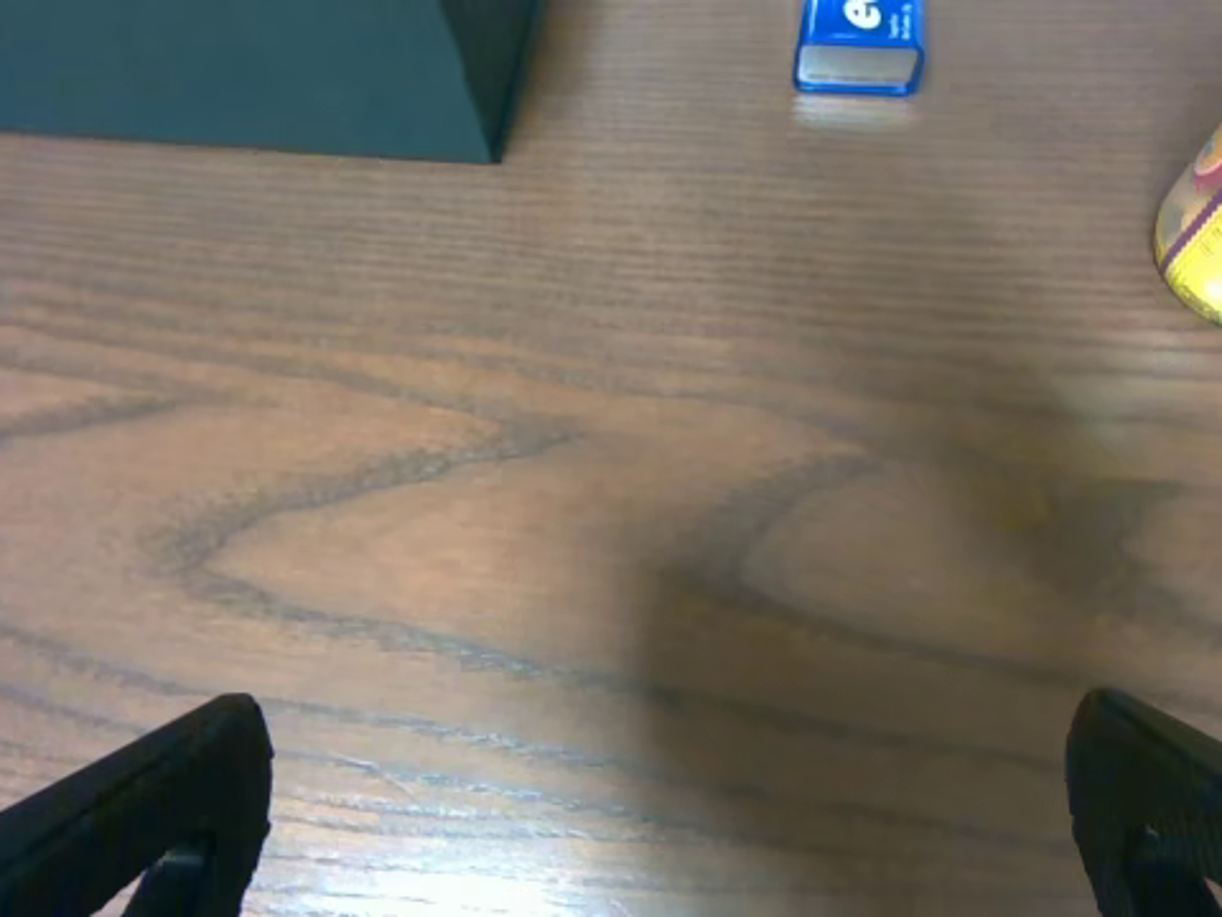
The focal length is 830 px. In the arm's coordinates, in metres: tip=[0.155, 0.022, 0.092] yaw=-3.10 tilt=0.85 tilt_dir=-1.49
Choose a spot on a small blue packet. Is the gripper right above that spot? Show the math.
Small blue packet: pixel (859, 54)
Spot straight below the gripper: (681, 792)
Offset right in the image ≈ 0.057 m
Offset up in the image ≈ 0.207 m
Image right, in the arm's axes = (cos(yaw), sin(yaw)) = (cos(-3.10), sin(-3.10)) = (-0.999, -0.042)
Image up, in the arm's axes = (-sin(yaw), cos(yaw)) = (0.042, -0.999)
Move = offset right × image right + offset up × image up = 0.057 × (-0.999, -0.042) + 0.207 × (0.042, -0.999) = (-0.048, -0.209) m
Target = tip + move = (0.155, 0.022) + (-0.048, -0.209) = (0.107, -0.187) m
Length of the move = √((-0.048)² + (-0.209)²) = 0.214 m
Lined up (within 0.02 m)? 0.214 ≥ 0.02, so no
